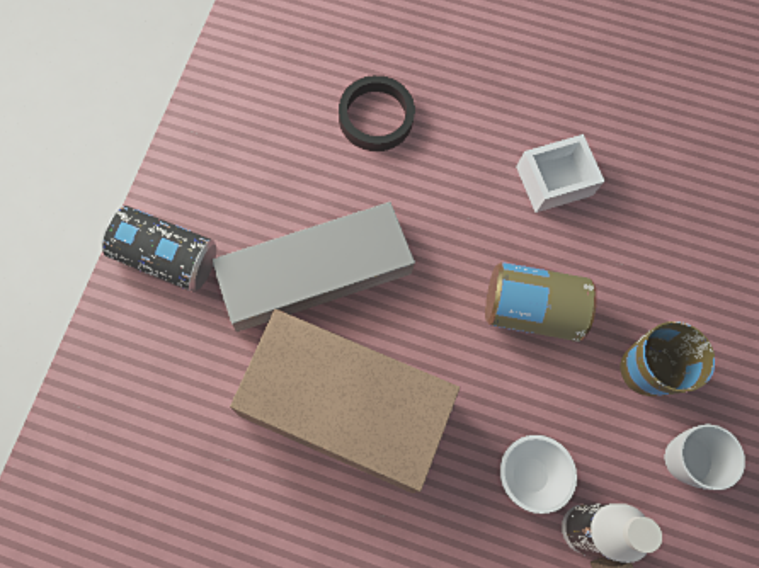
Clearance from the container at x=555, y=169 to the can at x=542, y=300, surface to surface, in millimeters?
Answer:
About 87 mm.
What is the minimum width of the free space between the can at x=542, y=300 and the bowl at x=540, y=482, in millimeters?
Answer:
About 113 mm.
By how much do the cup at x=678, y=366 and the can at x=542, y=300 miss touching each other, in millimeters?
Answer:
About 51 mm.
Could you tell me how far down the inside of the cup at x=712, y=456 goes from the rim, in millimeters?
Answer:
About 57 mm.
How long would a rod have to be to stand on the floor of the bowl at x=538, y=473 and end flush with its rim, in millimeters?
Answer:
About 34 mm.
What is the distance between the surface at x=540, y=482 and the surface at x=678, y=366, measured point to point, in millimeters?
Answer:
About 209 mm.
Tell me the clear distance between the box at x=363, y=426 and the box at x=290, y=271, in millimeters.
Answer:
About 11 mm.
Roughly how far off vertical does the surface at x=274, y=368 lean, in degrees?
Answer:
About 90 deg.
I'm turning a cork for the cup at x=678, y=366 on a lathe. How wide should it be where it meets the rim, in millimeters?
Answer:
About 71 mm.
